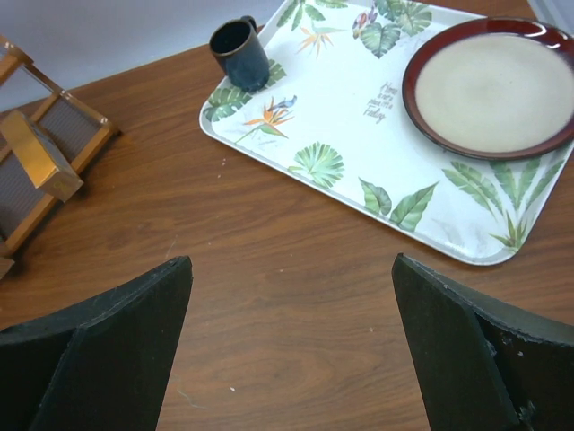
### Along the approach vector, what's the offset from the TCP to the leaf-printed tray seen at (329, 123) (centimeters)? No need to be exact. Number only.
31

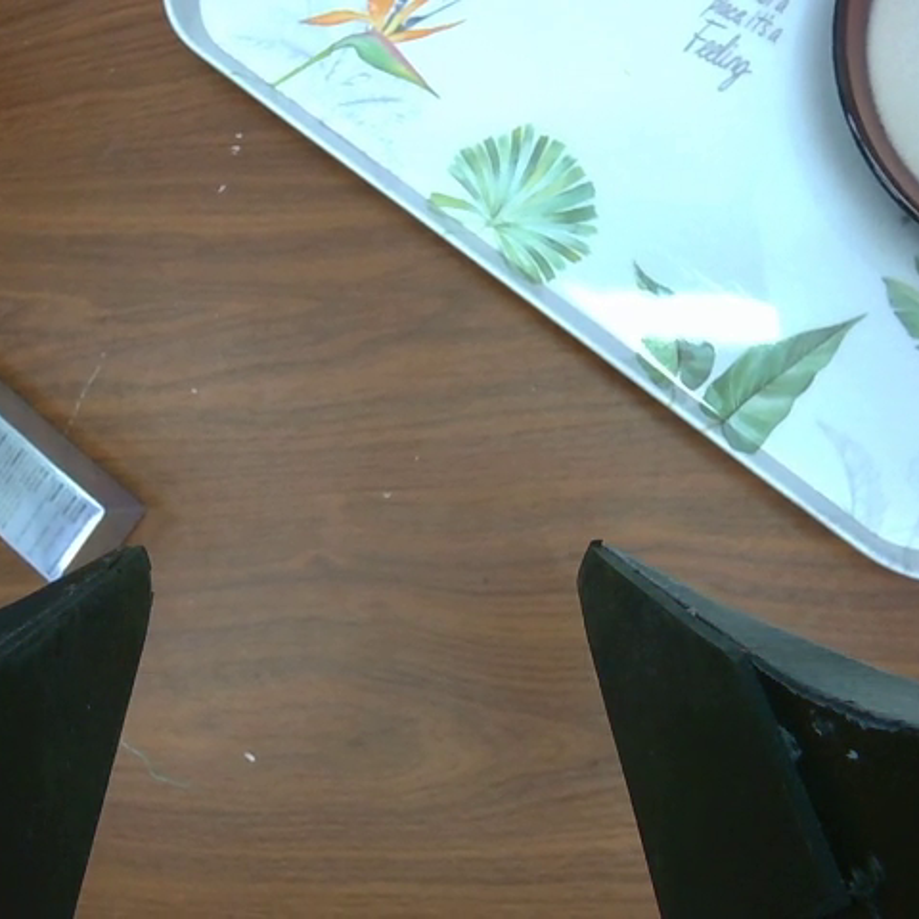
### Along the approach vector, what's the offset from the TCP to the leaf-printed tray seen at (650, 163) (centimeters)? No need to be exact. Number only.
22

